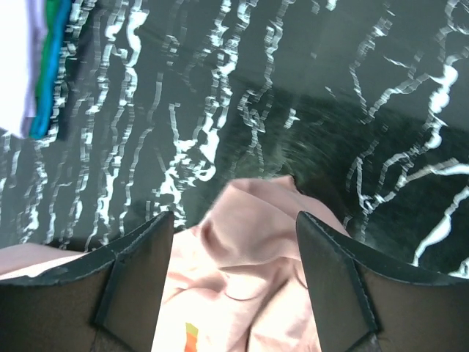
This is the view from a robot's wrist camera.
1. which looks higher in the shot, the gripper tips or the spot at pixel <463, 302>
the gripper tips
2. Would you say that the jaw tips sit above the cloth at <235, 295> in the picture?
yes
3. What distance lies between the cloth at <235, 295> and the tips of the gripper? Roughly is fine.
3 inches
